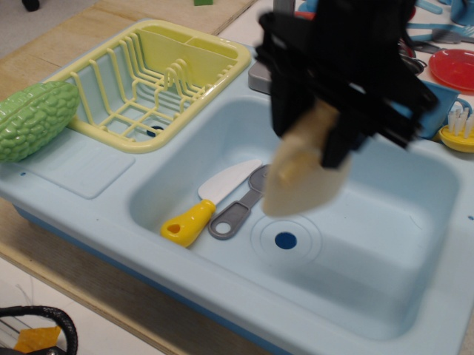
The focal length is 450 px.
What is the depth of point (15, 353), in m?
0.255
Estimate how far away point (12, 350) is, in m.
0.256
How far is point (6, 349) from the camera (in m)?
0.256
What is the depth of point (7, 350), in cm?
25.6
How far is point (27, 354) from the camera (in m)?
0.254
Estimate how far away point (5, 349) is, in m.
0.256
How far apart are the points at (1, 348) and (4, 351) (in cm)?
0.3
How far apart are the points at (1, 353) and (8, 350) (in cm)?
0.4
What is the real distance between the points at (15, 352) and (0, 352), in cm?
0.8
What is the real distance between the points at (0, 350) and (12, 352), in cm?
0.7
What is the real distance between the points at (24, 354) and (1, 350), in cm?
1.4
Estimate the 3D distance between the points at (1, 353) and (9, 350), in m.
0.004
